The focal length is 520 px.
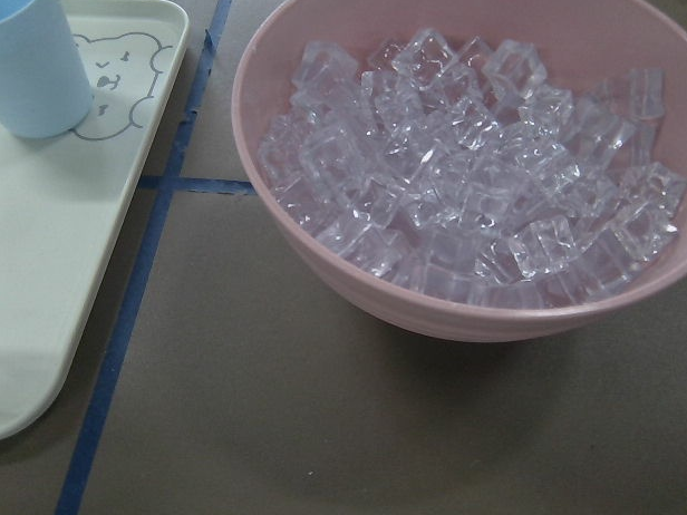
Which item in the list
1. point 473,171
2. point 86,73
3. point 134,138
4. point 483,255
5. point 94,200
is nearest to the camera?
point 483,255

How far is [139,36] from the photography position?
1.212ft

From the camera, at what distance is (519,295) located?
0.206 meters

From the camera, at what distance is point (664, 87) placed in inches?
9.38

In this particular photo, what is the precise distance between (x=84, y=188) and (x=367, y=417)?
0.680 ft

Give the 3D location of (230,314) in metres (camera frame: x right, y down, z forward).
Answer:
(-0.057, 0.029, 0.262)

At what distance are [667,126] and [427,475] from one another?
19.0cm

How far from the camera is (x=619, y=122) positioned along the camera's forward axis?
241 millimetres

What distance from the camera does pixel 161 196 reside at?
29.9 cm

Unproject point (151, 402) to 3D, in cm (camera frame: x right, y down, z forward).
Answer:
(-8.9, 6.8, 24.0)

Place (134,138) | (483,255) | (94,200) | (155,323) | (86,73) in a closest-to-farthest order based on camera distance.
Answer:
(483,255) < (155,323) < (94,200) < (134,138) < (86,73)

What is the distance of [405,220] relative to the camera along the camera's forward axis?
0.222 metres

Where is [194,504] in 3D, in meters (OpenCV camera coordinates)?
(-0.063, 0.105, 0.219)

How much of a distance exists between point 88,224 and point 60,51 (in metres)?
0.097

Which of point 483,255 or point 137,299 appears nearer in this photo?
point 483,255

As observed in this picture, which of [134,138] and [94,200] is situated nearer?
[94,200]

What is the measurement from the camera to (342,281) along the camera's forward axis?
18.6cm

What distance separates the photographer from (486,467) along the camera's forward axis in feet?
0.743

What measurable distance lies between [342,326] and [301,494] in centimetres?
7.9

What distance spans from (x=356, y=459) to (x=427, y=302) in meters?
0.100

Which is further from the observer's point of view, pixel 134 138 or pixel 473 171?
pixel 134 138

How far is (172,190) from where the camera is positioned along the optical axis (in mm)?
302

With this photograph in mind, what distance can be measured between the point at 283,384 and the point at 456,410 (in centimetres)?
8.1
